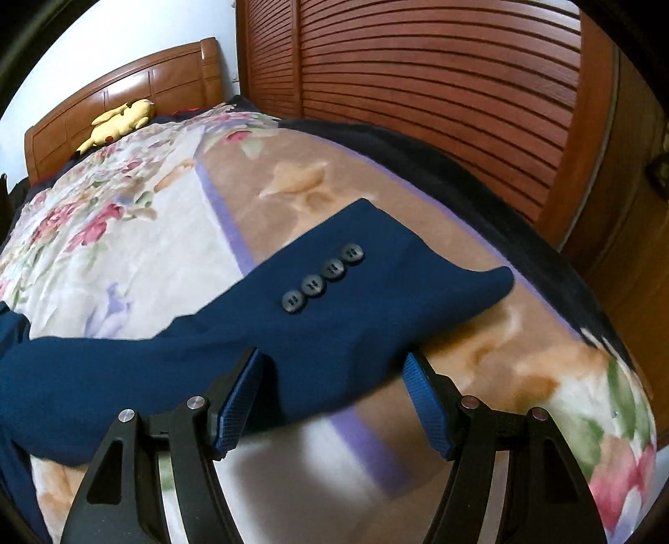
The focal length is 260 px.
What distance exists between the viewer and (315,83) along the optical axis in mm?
513

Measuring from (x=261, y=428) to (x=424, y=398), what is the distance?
0.070 meters

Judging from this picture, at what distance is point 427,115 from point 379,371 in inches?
14.79

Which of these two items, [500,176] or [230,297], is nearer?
[230,297]

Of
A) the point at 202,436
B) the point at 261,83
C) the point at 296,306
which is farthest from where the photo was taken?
the point at 261,83

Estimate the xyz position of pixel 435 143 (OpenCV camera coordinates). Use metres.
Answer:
(0.157, -0.205, 0.329)

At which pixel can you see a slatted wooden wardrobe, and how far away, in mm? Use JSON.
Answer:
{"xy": [439, 75], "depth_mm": 255}

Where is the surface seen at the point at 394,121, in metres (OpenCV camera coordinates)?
(0.111, -0.272, 0.379)

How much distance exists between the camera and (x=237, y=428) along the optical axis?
0.076 meters

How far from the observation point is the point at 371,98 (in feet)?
1.300

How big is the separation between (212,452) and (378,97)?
51.0 centimetres

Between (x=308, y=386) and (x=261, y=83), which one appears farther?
(x=261, y=83)

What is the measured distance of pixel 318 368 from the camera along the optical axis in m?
0.110

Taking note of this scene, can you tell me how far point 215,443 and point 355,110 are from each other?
1.831 ft

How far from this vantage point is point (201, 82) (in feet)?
3.289

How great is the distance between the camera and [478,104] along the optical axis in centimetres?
23.4

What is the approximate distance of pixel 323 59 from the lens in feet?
1.442

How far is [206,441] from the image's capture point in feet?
0.199
